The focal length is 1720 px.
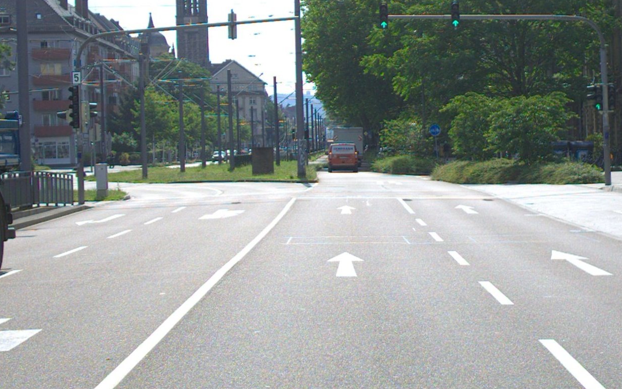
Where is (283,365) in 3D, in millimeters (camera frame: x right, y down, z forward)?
(-187, 1170, 11890)

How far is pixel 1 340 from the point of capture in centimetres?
1428

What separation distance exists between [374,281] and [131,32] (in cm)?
3728

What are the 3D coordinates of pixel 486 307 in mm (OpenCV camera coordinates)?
(1626, 1042, 15862)

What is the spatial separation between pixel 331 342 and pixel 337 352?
62 cm

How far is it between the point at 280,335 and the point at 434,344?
1441 millimetres

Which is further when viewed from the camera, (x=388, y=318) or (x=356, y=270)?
(x=356, y=270)

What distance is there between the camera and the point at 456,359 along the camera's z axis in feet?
39.8

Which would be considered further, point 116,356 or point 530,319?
point 530,319

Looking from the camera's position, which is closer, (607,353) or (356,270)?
(607,353)

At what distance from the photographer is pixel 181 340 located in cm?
1348

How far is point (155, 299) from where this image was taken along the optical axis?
57.0 ft

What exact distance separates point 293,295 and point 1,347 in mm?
4475

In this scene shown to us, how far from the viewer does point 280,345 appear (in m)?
13.1

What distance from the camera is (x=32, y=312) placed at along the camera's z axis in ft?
54.6

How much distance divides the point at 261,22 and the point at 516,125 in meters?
14.8

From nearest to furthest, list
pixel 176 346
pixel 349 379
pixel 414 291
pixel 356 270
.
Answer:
pixel 349 379 < pixel 176 346 < pixel 414 291 < pixel 356 270

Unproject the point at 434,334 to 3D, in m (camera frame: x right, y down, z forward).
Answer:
(0.99, 1.11, 13.73)

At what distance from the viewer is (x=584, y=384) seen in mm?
10978

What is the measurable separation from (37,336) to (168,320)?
51.1 inches

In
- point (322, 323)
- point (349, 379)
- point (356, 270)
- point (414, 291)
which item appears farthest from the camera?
point (356, 270)

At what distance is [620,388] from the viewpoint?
1073cm

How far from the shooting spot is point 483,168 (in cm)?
6940
